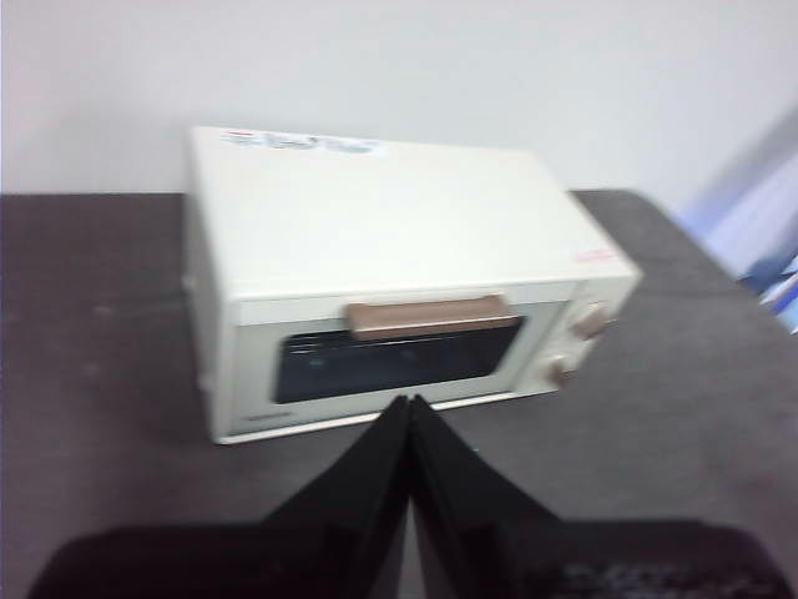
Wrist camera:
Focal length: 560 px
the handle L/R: Left.
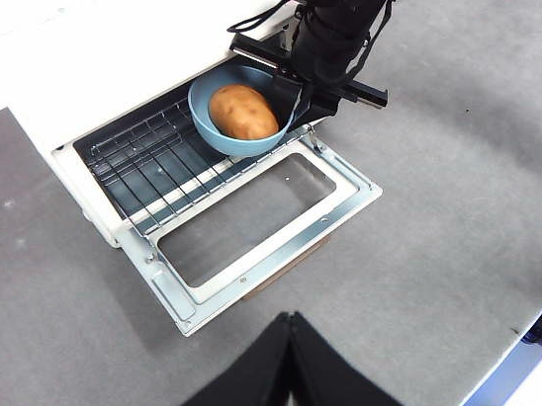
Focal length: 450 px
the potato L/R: Left.
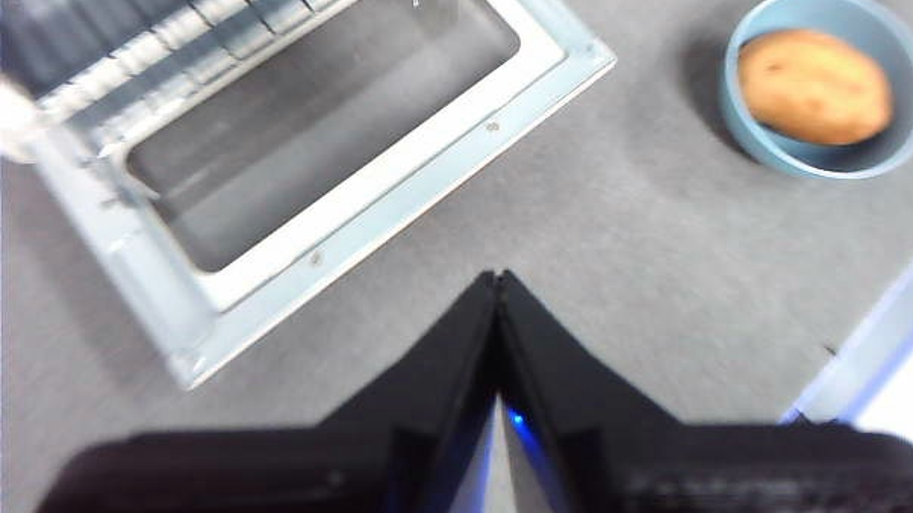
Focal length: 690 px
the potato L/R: Right.
